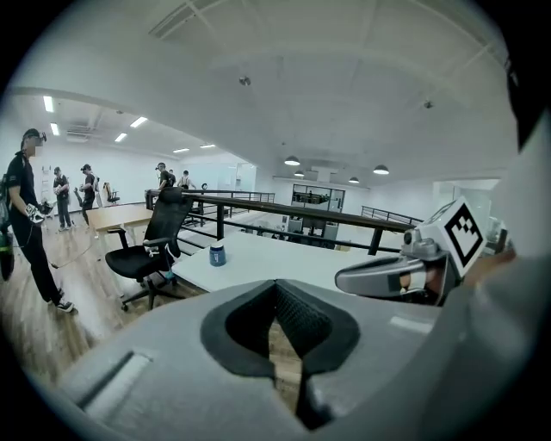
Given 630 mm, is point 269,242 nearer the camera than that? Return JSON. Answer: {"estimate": false}
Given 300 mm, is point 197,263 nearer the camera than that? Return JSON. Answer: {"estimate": false}
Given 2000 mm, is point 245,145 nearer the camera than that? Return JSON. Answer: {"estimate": false}
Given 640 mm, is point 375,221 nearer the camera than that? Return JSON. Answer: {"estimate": false}
